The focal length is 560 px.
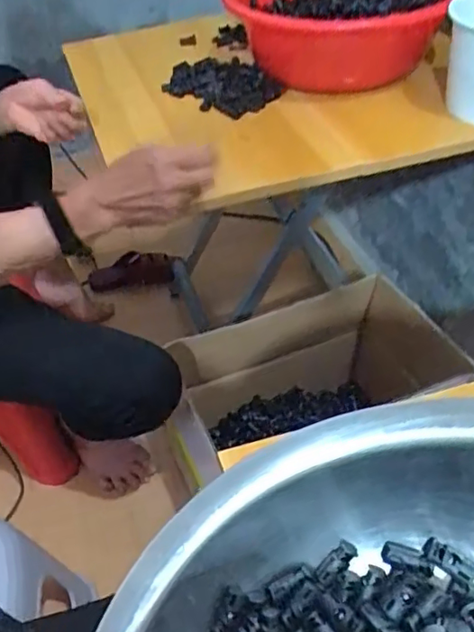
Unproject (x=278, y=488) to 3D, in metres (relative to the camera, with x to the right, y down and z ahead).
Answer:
(0.022, 0.091, 0.292)

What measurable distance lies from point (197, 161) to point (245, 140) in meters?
0.28

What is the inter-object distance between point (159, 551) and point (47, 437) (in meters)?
0.63

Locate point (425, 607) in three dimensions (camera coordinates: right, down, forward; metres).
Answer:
(0.101, 0.156, 0.294)

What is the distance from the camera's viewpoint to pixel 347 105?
90.9 centimetres

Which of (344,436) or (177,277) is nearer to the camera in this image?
(344,436)

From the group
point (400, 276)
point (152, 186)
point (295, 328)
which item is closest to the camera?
point (152, 186)

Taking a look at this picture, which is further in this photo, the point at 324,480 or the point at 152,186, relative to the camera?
the point at 152,186

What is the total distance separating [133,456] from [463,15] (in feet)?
2.67

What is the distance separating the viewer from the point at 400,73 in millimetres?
873

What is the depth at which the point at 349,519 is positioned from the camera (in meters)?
0.32

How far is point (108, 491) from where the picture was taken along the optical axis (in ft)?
3.17

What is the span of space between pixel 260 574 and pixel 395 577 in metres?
0.08

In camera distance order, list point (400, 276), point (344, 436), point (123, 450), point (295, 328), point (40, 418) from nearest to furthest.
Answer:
point (344, 436) < point (40, 418) < point (295, 328) < point (123, 450) < point (400, 276)

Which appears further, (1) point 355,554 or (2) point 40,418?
(2) point 40,418

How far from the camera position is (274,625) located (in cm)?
29.4

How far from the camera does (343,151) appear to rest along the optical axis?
0.93 metres

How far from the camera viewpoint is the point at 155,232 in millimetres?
1222

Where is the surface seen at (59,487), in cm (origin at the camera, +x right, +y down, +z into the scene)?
(-31.7, 30.7, 95.9)

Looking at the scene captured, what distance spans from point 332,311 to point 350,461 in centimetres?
62.2

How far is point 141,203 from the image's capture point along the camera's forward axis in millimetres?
579

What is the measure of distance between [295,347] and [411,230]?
16.46 inches

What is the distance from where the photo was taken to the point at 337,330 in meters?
1.00
